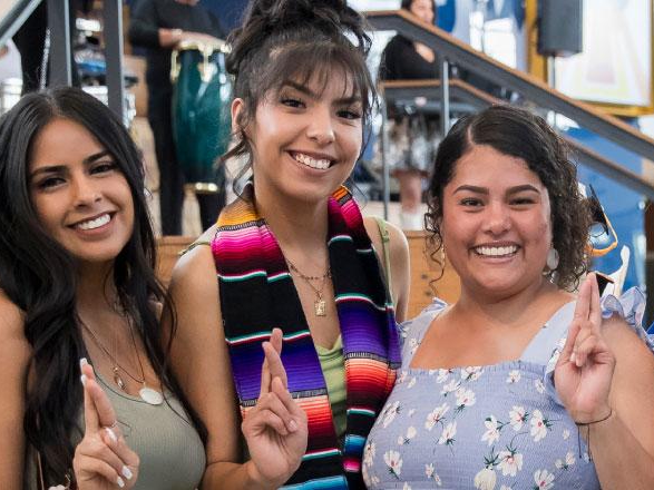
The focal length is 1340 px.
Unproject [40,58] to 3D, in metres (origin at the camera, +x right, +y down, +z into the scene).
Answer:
(-0.82, -0.54, 3.98)

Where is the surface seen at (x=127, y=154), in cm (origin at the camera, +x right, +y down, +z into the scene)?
(-32, -15, 224)

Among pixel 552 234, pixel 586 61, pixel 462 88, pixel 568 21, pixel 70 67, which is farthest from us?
pixel 586 61

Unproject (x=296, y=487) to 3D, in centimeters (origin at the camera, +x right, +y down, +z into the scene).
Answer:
(-5, 40, 223)

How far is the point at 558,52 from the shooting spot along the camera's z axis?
7.79 meters

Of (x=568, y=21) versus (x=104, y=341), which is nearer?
(x=104, y=341)

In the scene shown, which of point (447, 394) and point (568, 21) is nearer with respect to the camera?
point (447, 394)

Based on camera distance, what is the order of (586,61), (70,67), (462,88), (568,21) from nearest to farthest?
(70,67) → (462,88) → (568,21) → (586,61)

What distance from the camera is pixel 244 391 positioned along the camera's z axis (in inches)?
87.7

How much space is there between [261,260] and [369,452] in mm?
405

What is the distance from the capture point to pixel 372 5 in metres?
8.76

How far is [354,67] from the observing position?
2382mm

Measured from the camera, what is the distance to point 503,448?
1.95m

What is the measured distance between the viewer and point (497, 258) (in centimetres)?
211

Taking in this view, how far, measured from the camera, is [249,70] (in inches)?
95.0

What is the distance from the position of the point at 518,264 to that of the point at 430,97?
3.68 m

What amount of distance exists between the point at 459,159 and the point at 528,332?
31cm

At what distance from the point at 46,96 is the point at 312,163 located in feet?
1.48

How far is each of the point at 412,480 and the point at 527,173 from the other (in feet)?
1.70

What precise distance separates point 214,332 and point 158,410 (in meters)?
0.18

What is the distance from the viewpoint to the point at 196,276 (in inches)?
90.8

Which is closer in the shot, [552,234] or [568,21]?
[552,234]

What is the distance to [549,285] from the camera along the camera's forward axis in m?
2.21
